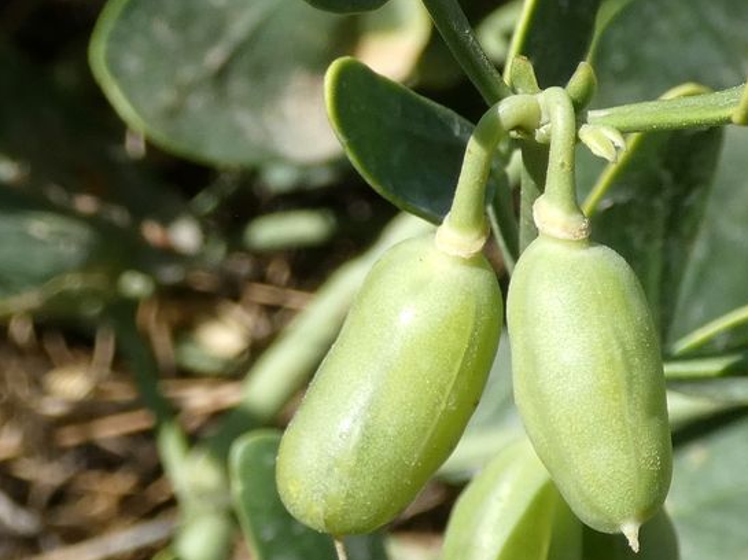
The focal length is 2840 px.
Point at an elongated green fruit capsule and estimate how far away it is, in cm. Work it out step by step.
Position in the image: (590, 380)
Endpoints: (541, 201), (633, 542)
Size in the image = sqrt((633 - 541)^2 + (542 - 201)^2) = 353 px
Actual size ≈ 2.3 cm
Depth = focal length * actual size / size in the image = 2840 * 2.3 / 353 = 18.5 cm
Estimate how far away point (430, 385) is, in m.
0.189
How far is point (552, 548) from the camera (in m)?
0.209
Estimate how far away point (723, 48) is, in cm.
28.4
